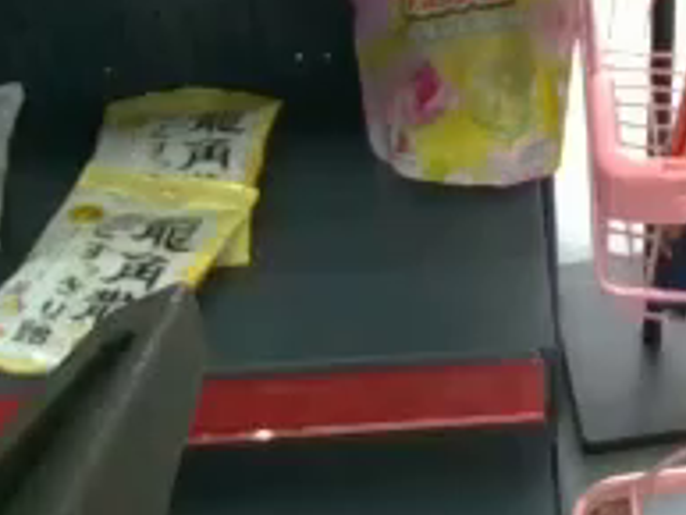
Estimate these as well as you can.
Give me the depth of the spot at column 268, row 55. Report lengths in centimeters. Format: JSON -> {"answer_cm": 92.8}
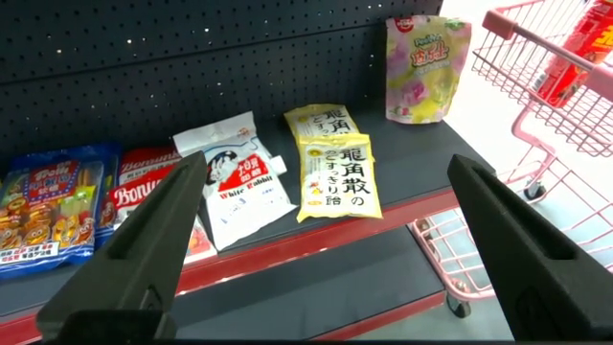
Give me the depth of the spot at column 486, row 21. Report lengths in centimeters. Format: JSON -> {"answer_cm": 54.4}
